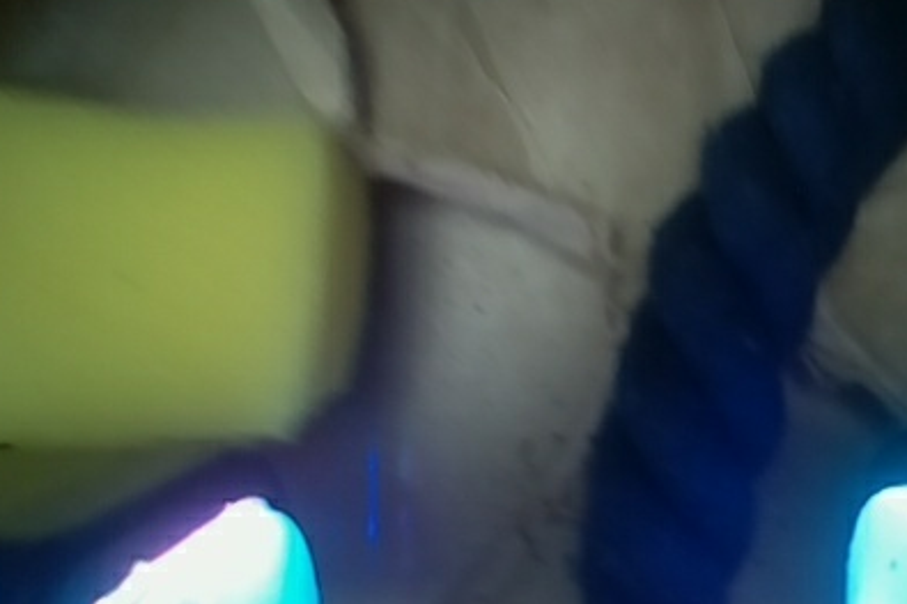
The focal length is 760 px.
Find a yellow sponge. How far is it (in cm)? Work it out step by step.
Pixel: (81, 274)
Edges: (111, 111), (111, 442)
Size in pixels = 442 - 111 = 331 px
Real size ~ 2.8 cm
Depth = focal length * real size / size in pixels = 760 * 2.8 / 331 = 6.4 cm
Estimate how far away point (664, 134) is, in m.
0.083
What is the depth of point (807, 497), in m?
0.081
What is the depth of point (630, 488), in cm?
6.7
